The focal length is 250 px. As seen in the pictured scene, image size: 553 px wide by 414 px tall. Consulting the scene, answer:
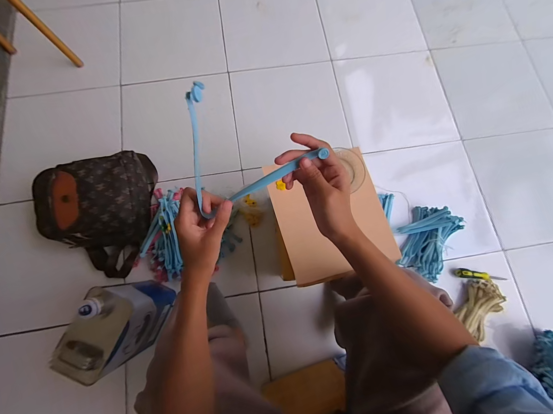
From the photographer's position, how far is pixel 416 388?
321mm

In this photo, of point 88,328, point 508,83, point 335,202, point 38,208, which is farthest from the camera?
point 508,83

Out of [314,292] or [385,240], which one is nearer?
[385,240]

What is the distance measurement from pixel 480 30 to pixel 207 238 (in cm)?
145.7

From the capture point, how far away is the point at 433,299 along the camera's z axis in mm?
293

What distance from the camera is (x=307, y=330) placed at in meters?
0.710

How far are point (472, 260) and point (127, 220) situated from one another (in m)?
1.098

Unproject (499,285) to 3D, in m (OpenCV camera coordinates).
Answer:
(0.690, 0.242, 0.759)

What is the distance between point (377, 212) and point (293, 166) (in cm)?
34.2

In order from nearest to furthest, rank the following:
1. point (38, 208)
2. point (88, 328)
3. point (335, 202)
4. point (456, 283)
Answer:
point (335, 202) → point (88, 328) → point (38, 208) → point (456, 283)

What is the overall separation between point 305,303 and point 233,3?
1.163 metres

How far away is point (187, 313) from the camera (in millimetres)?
306

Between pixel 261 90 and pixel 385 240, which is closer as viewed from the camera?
pixel 385 240

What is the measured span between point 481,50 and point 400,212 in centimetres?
92.0

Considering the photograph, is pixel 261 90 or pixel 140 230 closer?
pixel 140 230

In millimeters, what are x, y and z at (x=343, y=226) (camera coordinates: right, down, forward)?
(79, 24, 292)

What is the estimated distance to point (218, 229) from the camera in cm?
29.9

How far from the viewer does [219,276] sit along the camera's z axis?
0.741m

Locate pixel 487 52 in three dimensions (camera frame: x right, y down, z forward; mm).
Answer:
(921, -676, 1074)

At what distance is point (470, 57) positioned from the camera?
1.156 m

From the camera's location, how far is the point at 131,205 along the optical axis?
0.676 metres

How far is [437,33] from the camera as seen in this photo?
99.0cm

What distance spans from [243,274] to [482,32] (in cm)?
140.1
